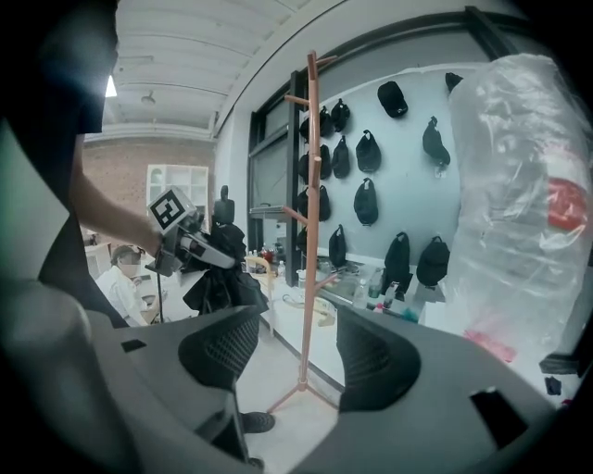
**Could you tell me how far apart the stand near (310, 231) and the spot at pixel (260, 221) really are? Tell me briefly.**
Approximately 1683 millimeters.

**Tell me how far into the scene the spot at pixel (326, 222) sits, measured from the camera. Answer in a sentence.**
It's 1049 millimeters away.

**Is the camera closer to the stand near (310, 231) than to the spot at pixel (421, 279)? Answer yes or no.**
Yes.

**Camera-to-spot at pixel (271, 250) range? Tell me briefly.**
About 1848 millimeters from the camera.

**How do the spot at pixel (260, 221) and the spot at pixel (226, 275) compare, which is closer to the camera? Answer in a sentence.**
It looks like the spot at pixel (226, 275) is nearer.

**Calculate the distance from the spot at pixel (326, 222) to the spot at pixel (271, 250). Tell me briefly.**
1020 millimeters

